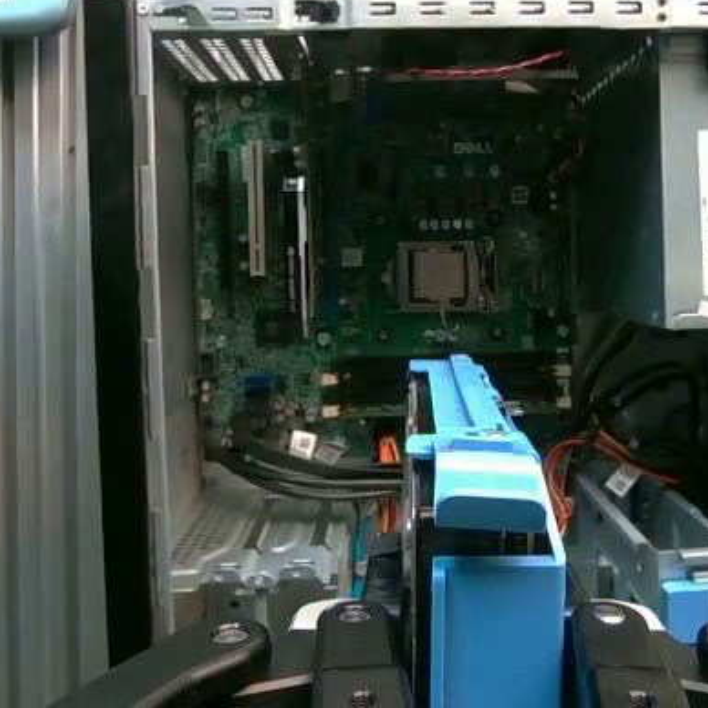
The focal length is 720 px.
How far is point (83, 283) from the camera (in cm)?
47.9
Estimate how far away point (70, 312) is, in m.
0.479
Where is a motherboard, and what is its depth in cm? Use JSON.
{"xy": [382, 225], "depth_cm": 47.0}
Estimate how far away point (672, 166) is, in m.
0.338
